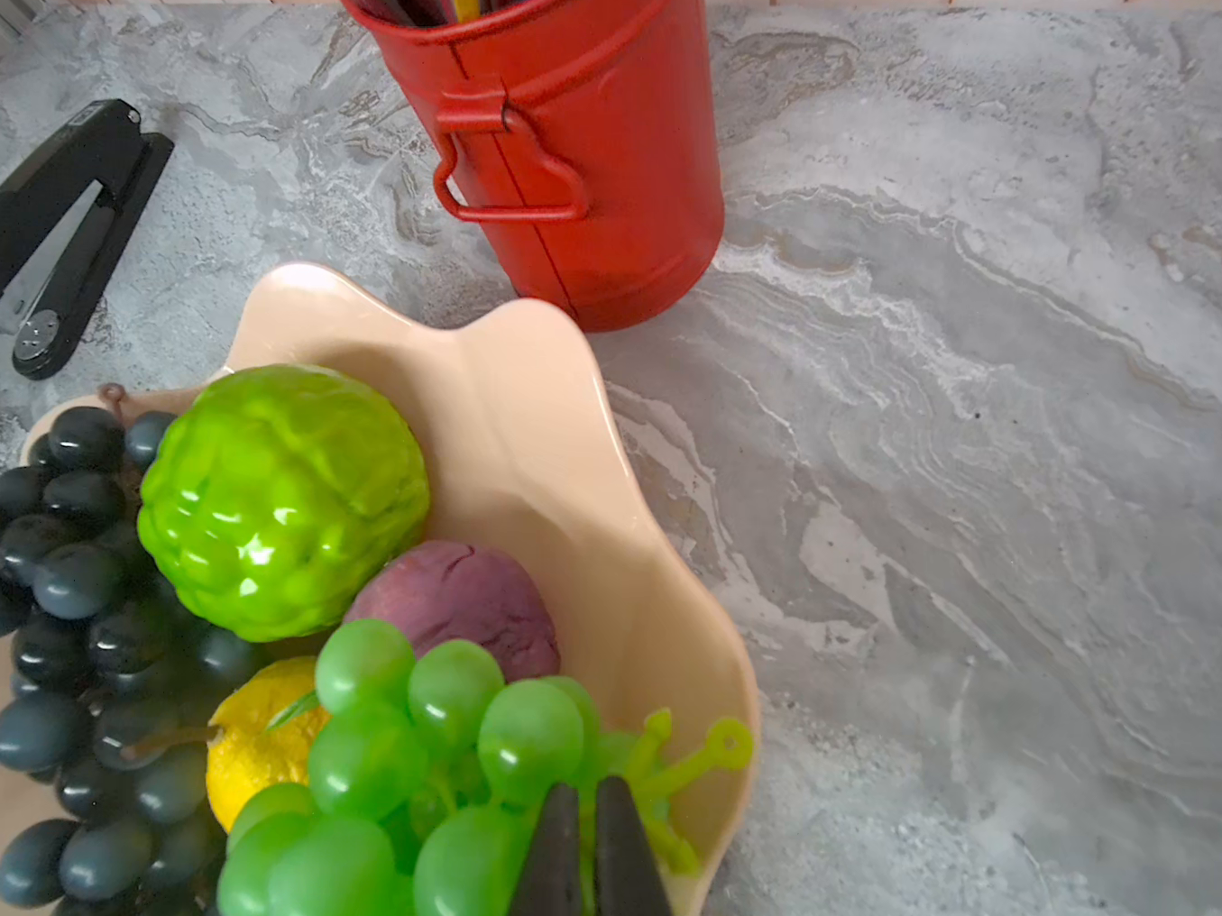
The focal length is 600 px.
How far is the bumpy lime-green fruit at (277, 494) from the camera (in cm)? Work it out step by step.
Physical size ~ 6.0 cm
Edge pixels: (189, 409), (366, 580)
Size in pixels = sqrt((366 - 189)**2 + (580 - 409)**2) = 246 px
Depth = focal length * physical size / size in pixels = 600 * 6.0 / 246 = 14.6 cm
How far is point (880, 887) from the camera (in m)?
0.154
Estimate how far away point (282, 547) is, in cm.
14.6
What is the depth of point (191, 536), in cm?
14.7
